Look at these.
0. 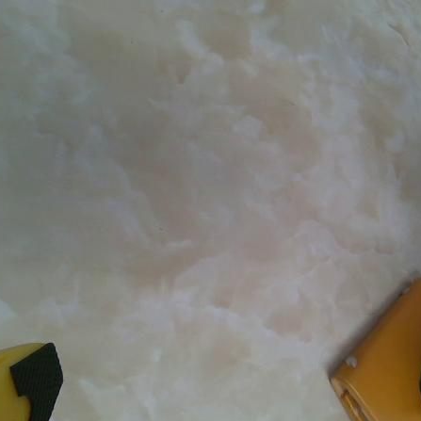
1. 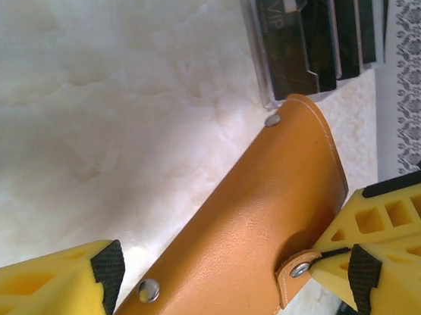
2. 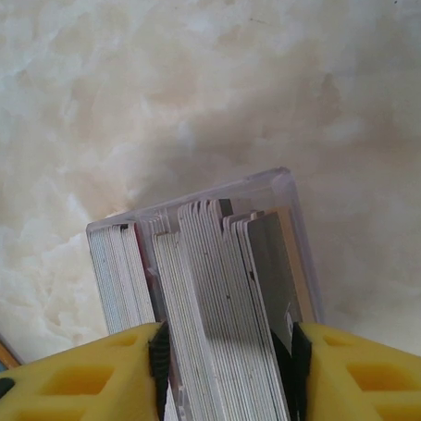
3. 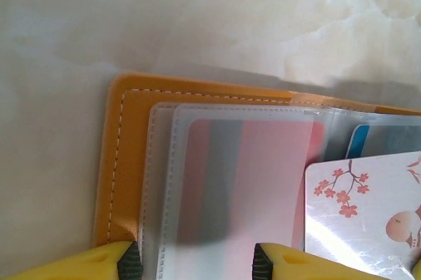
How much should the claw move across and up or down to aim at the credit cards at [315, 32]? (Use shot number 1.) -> Right by 6.3 centimeters and up by 5.1 centimeters
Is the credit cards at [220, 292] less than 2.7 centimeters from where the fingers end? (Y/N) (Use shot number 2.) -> Y
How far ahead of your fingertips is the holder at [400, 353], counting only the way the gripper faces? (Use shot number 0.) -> Around 10.6 centimeters
